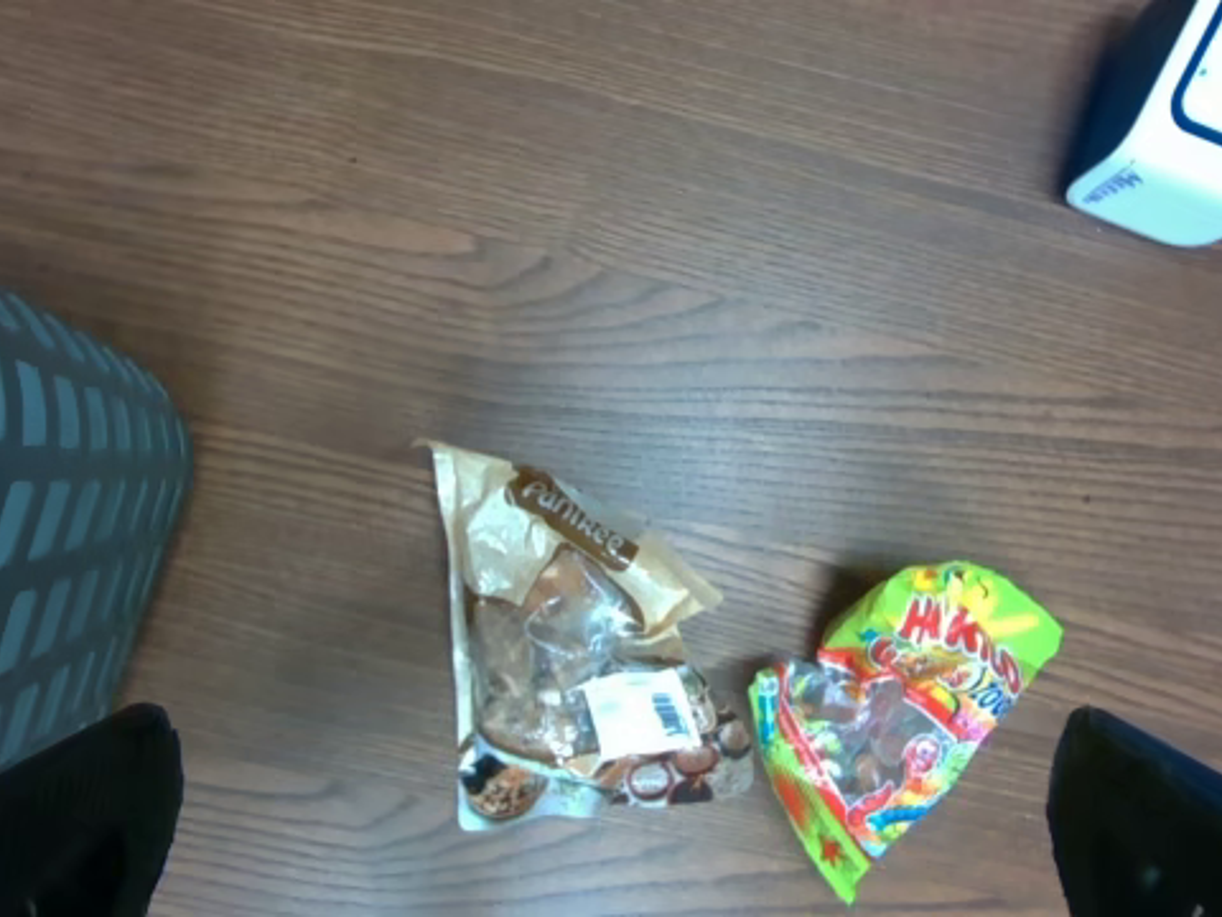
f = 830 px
Query: How wide is the packet at column 874, row 717, for grasping purposes in centimetres? Return JSON.
Result: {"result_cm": 9.3}
Query: Depth to the packet at column 874, row 717, please. (in centimetres) Return JSON.
Result: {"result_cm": 40.1}
Query: Work out how long the packet at column 874, row 717 is. (in centimetres) Return JSON.
Result: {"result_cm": 15.5}
